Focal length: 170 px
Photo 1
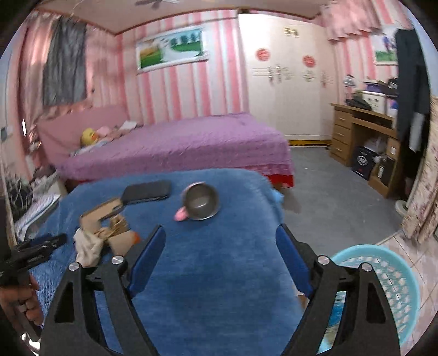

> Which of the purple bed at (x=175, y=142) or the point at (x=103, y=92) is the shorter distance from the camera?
Between the purple bed at (x=175, y=142) and the point at (x=103, y=92), the one closer to the camera is the purple bed at (x=175, y=142).
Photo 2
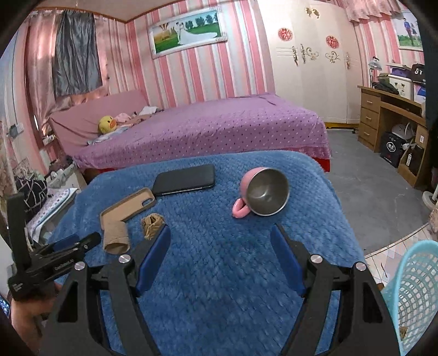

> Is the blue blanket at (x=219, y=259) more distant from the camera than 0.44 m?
No
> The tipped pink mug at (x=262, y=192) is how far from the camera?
The camera depth at the tipped pink mug at (x=262, y=192) is 0.290 m.
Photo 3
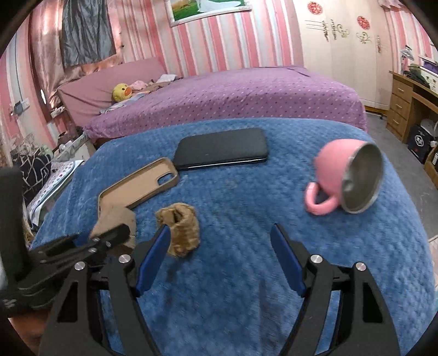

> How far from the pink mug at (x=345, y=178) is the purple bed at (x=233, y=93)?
The actual distance between the purple bed at (x=233, y=93) and the pink mug at (x=345, y=178) is close to 0.802 m.
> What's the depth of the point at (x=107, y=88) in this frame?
The point at (x=107, y=88) is at a depth of 1.360 m.
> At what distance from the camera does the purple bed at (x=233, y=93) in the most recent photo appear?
The camera is separated from the purple bed at (x=233, y=93) in the most recent photo by 0.789 m.
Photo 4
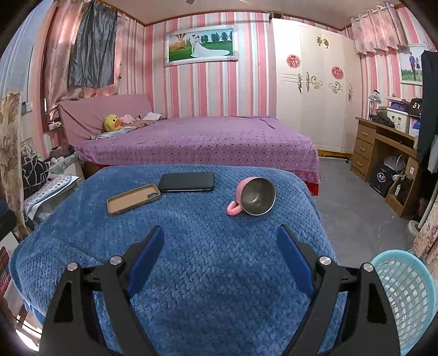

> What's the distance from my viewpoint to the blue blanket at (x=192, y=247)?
The camera depth at the blue blanket at (x=192, y=247) is 0.270 m.
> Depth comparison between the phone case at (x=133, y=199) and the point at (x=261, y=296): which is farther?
Between the phone case at (x=133, y=199) and the point at (x=261, y=296), the object deeper in the scene is the phone case at (x=133, y=199).
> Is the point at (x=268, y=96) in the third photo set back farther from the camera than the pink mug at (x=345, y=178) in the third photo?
Yes
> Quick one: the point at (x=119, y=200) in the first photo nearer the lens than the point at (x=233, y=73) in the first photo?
Yes
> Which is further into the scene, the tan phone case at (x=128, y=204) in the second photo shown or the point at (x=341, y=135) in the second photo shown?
Between the tan phone case at (x=128, y=204) in the second photo shown and the point at (x=341, y=135) in the second photo shown, the object deeper in the scene is the point at (x=341, y=135) in the second photo shown.
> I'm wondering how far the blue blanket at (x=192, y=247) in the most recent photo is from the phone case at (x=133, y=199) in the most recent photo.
A straight line from the phone case at (x=133, y=199) in the most recent photo to the blue blanket at (x=192, y=247) in the most recent photo would be 0.229 m long.
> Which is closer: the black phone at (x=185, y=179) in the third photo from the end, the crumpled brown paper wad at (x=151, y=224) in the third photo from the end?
From the camera's viewpoint, the closer of the black phone at (x=185, y=179) in the third photo from the end and the crumpled brown paper wad at (x=151, y=224) in the third photo from the end is the crumpled brown paper wad.
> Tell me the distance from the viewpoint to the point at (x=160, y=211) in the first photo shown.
The camera sees the point at (x=160, y=211) in the first photo shown at a depth of 0.387 m.
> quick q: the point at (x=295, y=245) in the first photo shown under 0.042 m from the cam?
No
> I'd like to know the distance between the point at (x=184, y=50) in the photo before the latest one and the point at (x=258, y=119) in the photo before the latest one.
Going straight from the point at (x=184, y=50) in the photo before the latest one to the point at (x=258, y=119) in the photo before the latest one covers 2.753 m.
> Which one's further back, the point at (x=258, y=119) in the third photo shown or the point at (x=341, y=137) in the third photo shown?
For the point at (x=258, y=119) in the third photo shown versus the point at (x=341, y=137) in the third photo shown, the deeper object is the point at (x=258, y=119) in the third photo shown.
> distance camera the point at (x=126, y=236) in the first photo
By my estimate, the point at (x=126, y=236) in the first photo is 0.275 m from the camera.
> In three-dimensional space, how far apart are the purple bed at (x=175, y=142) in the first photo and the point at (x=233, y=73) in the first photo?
The point at (x=233, y=73) in the first photo lies at a distance from the purple bed at (x=175, y=142) in the first photo of about 2.112 m.
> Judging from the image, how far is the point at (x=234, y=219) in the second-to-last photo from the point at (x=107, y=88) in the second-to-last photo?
Going straight from the point at (x=234, y=219) in the second-to-last photo to the point at (x=107, y=88) in the second-to-last photo covers 2.034 m.
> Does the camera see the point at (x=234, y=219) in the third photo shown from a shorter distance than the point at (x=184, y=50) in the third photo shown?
Yes
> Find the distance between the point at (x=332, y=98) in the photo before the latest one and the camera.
From where the picture was taken, the point at (x=332, y=98) in the photo before the latest one is about 0.634 m away.
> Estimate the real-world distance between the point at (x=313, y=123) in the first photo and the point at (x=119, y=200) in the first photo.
distance from the point at (x=313, y=123) in the first photo to the point at (x=119, y=200) in the first photo is roughly 2.670 m
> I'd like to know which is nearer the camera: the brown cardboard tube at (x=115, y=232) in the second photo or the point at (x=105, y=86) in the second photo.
Looking at the brown cardboard tube at (x=115, y=232) in the second photo and the point at (x=105, y=86) in the second photo, what sits nearer the lens is the brown cardboard tube at (x=115, y=232) in the second photo.
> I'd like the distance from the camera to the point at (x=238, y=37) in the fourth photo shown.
From where the picture was taken, the point at (x=238, y=37) in the fourth photo shown is about 2.104 m away.
